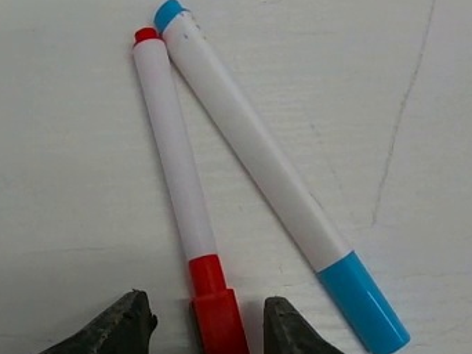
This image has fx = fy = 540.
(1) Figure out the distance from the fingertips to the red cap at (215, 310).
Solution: 0.4 cm.
